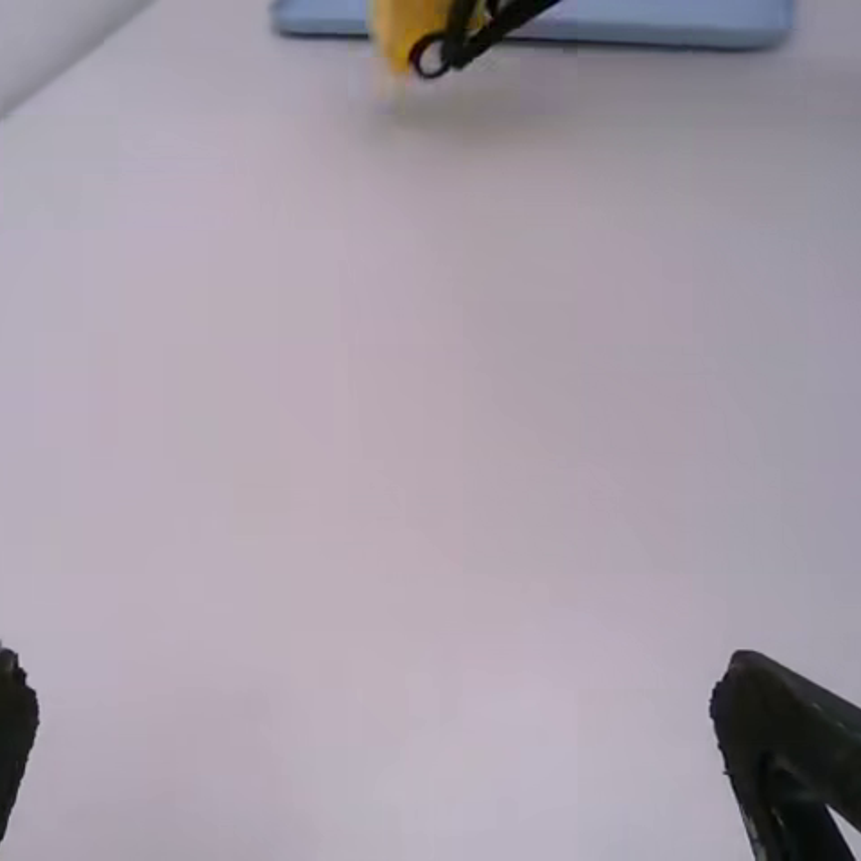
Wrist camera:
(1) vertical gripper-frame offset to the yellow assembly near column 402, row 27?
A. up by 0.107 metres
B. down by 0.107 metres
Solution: A
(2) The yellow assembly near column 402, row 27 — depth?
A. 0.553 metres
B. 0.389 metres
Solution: B
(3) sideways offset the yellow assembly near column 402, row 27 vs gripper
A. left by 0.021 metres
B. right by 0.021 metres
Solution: B
